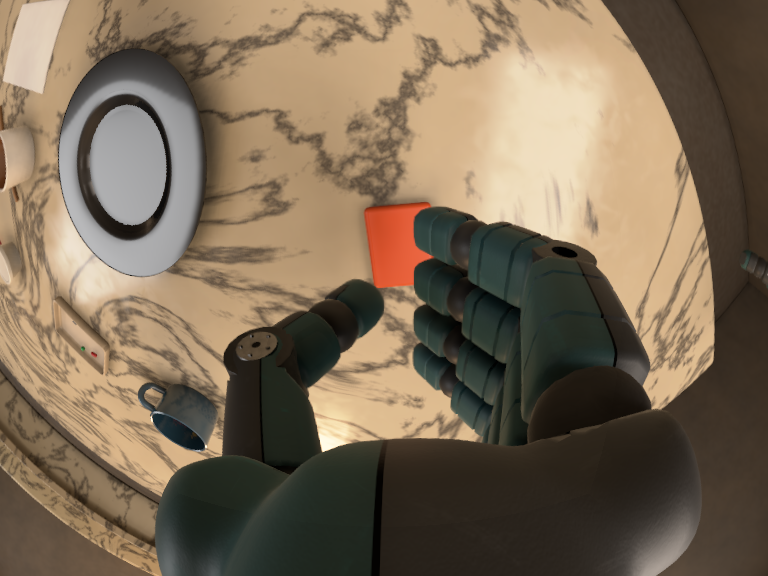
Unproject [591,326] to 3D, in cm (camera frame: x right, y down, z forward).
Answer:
(4.4, 0.8, 5.4)

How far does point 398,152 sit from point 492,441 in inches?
8.06

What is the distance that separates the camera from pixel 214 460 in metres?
0.05

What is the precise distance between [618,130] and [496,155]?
13.1cm

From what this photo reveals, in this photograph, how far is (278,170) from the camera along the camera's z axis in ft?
0.74

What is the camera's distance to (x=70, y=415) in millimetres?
550

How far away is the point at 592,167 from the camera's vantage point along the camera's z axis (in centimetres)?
21.4

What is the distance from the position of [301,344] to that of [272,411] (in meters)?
0.04

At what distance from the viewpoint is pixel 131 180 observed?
218 mm

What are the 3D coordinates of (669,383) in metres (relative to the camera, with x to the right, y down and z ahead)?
(0.545, 0.182, 0.377)

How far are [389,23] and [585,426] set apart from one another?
25.6 cm

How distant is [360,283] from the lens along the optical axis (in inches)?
6.47

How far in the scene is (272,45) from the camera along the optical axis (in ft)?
0.57

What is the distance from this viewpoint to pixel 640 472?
0.02 m

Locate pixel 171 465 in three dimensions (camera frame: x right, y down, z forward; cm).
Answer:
(-56.2, 46.9, 56.9)

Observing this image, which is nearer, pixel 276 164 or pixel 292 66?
pixel 292 66

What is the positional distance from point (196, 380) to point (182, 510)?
0.42m

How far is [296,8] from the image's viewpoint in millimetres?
157

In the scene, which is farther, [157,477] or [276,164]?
[157,477]

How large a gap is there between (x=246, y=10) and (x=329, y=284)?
0.26m

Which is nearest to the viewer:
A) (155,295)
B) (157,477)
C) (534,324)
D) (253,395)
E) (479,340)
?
(534,324)

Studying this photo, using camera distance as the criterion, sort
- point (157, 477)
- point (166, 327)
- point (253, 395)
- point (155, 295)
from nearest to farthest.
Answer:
1. point (253, 395)
2. point (155, 295)
3. point (166, 327)
4. point (157, 477)

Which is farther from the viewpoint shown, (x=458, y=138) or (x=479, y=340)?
(x=458, y=138)
